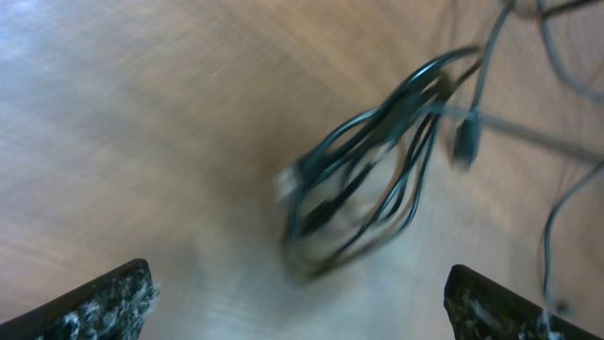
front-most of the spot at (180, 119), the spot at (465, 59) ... the spot at (180, 119)
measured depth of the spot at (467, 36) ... 20.3 centimeters
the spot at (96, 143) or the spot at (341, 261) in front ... the spot at (96, 143)
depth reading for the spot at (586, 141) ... 30.2 centimeters
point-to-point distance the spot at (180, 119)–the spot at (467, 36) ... 19.0 centimeters
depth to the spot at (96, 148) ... 12.2 centimeters
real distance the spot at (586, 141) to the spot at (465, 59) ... 20.2 centimeters
